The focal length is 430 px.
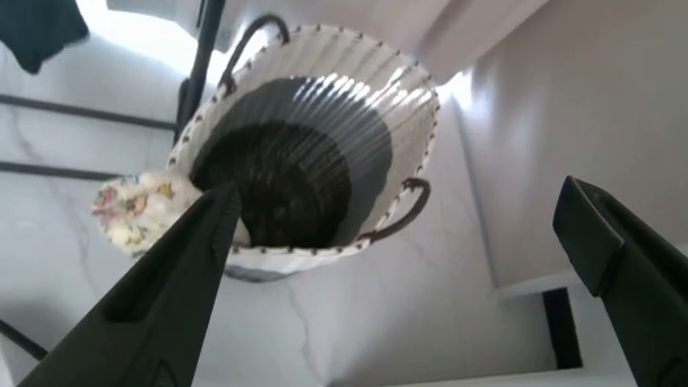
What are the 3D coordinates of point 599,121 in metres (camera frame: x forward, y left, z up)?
(1.038, -0.641, 0.181)

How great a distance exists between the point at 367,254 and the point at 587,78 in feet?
2.402

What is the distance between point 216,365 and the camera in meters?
0.860

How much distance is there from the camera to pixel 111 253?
0.860 metres

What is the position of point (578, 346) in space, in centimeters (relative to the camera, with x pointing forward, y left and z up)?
(115.5, -66.0, -43.2)

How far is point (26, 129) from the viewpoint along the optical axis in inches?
33.98

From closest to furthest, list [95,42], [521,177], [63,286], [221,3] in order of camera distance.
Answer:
[221,3] → [63,286] → [95,42] → [521,177]

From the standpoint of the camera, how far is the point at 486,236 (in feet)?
4.205

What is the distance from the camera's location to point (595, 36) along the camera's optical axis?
106.9 cm

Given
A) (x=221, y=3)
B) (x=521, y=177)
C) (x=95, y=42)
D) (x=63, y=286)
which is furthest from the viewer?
(x=521, y=177)

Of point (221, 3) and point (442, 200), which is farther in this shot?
point (442, 200)

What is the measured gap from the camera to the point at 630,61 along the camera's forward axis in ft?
3.242

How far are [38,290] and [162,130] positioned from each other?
15.47 inches

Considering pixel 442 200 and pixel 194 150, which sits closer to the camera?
pixel 194 150

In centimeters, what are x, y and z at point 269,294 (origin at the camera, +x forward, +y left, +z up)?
(95.4, 16.6, -22.4)

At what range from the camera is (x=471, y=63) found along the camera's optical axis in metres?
1.330

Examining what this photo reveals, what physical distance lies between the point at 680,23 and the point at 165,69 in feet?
3.844

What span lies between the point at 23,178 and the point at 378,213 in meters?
0.681

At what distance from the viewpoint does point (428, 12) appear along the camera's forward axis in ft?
3.606

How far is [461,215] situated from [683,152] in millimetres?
572

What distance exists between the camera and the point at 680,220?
0.860 m

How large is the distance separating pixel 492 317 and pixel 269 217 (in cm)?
69.3

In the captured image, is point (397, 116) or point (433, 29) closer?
point (397, 116)
